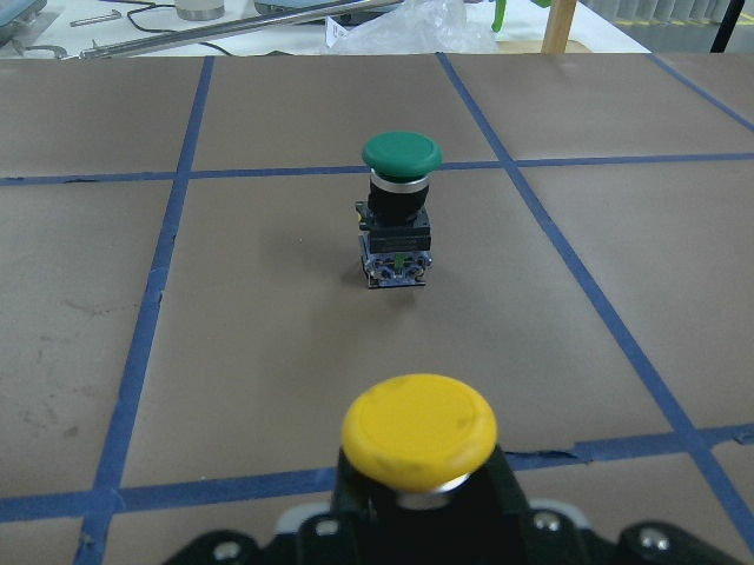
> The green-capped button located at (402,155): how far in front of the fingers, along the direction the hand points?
It's 4.2 inches.
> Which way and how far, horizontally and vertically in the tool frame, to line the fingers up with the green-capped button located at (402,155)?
The gripper should go 0.1 inches to the left and 4.3 inches up.
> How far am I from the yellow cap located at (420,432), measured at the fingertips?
Something like 1.2 inches.
